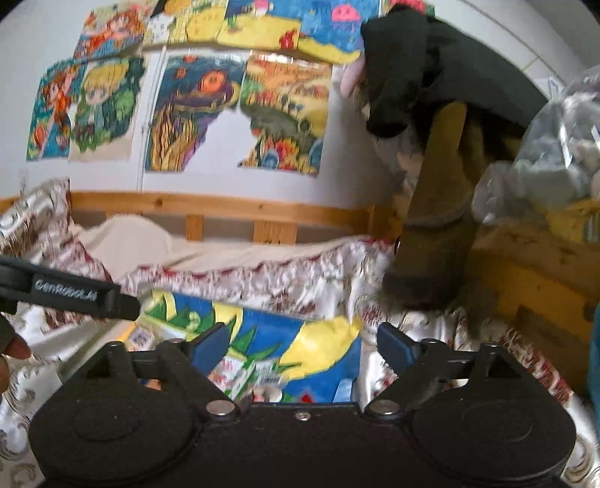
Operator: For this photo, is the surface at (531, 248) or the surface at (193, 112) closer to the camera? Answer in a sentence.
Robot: The surface at (531, 248) is closer to the camera.
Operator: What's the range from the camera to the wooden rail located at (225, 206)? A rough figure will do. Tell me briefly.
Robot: Roughly 73 cm.
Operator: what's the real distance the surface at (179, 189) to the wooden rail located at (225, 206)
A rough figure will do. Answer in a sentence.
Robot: It comes to 17 cm.
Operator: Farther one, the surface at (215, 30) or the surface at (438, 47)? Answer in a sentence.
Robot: The surface at (215, 30) is further.
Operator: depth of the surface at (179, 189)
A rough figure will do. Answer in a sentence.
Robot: The camera is 75 cm from the surface at (179, 189).
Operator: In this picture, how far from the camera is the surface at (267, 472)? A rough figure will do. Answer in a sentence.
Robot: It's roughly 4 cm from the lens.
